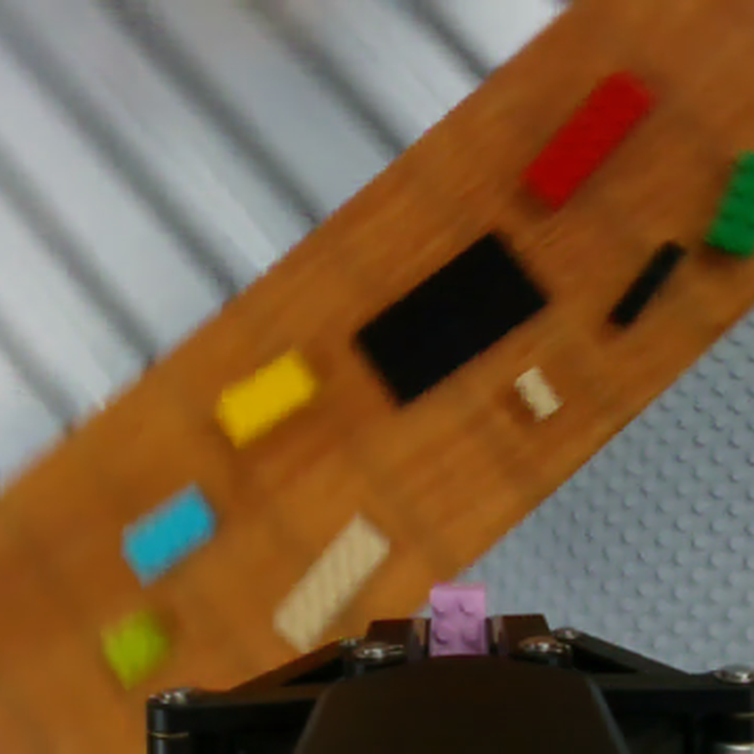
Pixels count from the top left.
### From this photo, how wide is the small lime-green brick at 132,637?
Approximately 21 millimetres.

